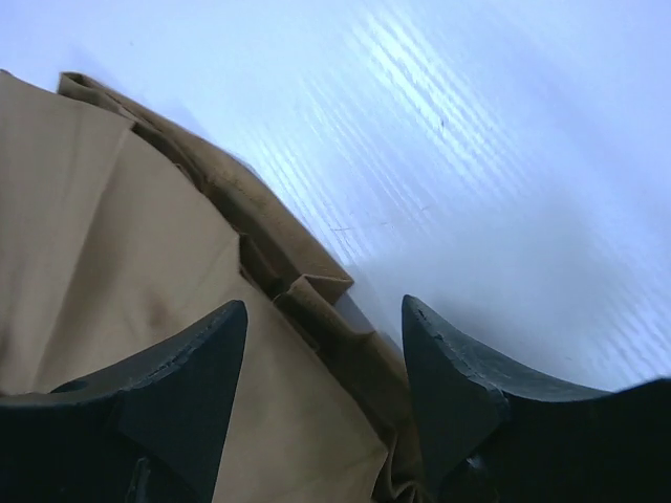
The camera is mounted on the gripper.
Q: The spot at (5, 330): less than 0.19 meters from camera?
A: No.
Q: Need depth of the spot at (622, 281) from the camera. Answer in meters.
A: The spot at (622, 281) sits about 0.138 meters away.
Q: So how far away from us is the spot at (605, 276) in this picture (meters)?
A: Roughly 0.140 meters.
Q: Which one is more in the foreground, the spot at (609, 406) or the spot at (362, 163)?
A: The spot at (609, 406) is nearer.
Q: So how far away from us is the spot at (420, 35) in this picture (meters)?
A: That's 0.159 meters.
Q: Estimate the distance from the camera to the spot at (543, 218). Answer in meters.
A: Roughly 0.146 meters.
